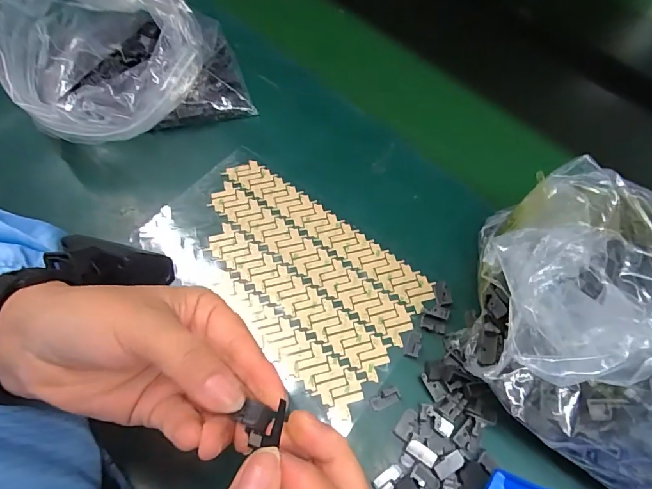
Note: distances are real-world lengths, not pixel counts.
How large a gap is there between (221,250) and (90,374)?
17.4 centimetres

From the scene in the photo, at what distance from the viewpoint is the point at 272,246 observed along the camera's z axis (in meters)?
0.356

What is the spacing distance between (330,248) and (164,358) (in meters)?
0.200

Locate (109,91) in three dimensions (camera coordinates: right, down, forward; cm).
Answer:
(-19.9, -14.2, 38.9)

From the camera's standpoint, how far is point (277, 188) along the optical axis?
0.387 m

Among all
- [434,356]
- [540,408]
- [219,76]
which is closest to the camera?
[540,408]

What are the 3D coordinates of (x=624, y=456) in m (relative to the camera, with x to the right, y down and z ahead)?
(0.158, 0.112, 0.193)

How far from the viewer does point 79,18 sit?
436mm

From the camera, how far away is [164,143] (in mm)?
416

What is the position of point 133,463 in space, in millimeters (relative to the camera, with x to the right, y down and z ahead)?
(-124, 143, 270)

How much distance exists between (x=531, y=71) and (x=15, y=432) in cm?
113.8

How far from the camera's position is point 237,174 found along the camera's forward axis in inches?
15.56

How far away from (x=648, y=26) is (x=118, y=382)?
1090mm

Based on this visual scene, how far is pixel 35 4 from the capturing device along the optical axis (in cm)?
41.8

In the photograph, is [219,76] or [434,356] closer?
[434,356]

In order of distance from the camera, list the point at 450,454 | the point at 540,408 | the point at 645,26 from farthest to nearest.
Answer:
the point at 645,26
the point at 450,454
the point at 540,408

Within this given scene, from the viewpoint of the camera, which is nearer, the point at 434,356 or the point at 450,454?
the point at 450,454

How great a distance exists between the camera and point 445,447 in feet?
0.874

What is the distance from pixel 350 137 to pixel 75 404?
1.081 feet

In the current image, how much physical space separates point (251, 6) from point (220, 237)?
0.468m

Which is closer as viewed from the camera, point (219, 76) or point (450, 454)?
point (450, 454)

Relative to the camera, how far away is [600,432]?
0.198 meters

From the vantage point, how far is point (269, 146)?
420 millimetres
